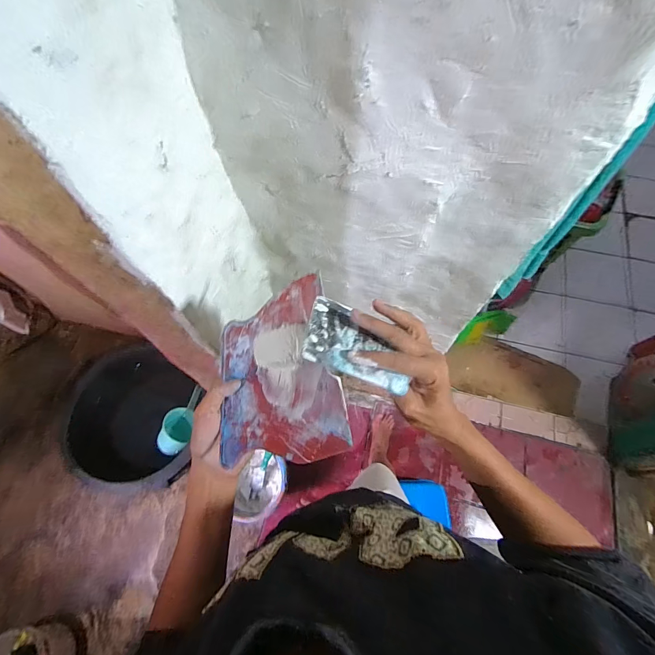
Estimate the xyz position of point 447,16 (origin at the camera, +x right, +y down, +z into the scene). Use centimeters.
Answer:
(10.2, -26.6, 30.7)

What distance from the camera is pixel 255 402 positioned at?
1.207 ft

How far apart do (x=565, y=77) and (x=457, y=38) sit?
0.344 ft

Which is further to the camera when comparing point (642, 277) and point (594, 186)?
point (642, 277)

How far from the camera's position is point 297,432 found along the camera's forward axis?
0.325m

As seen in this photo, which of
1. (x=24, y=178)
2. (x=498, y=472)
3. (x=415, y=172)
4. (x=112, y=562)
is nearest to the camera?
(x=24, y=178)

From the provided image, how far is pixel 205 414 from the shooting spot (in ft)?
1.216

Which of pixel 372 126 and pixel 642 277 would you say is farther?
pixel 642 277

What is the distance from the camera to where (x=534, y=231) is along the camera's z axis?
508 mm

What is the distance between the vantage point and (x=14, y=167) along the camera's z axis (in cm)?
26.7

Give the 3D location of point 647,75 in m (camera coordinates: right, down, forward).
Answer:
(0.275, -0.217, 0.317)

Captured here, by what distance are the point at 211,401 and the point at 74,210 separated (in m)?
0.222

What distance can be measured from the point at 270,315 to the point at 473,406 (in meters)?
1.356

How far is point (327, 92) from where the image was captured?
1.280 feet

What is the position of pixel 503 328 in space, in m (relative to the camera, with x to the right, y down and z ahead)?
(0.832, 0.008, 1.730)

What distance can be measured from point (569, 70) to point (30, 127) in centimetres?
43.6

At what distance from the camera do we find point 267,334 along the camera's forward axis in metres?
0.370

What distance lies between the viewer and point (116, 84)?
11.84 inches

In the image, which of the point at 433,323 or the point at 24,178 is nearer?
the point at 24,178

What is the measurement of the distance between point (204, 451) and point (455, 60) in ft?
1.498

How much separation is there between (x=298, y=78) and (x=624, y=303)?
2.099m

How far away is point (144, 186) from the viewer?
357 mm

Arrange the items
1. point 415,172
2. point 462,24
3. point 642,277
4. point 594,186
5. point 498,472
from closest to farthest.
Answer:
point 462,24
point 498,472
point 415,172
point 594,186
point 642,277
